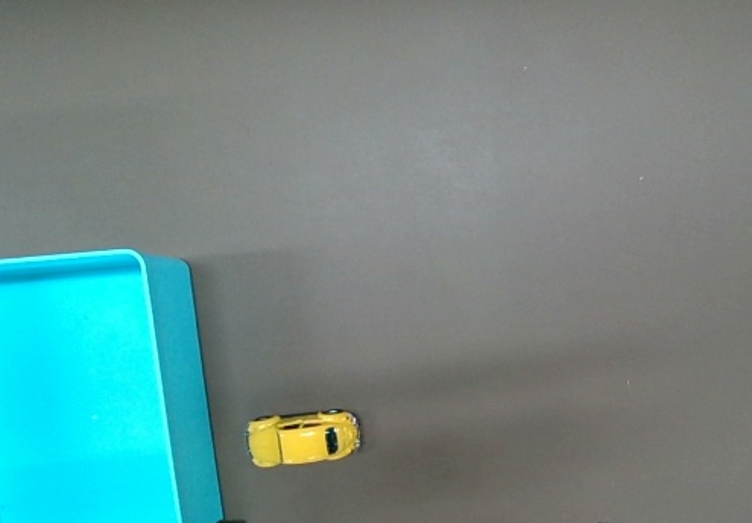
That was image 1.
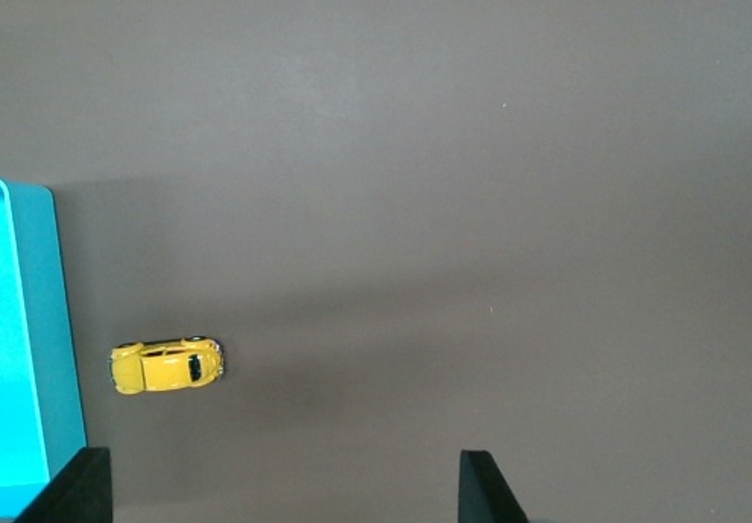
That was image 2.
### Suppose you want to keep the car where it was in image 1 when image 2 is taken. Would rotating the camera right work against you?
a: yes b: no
a

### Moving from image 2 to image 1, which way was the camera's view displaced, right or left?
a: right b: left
b

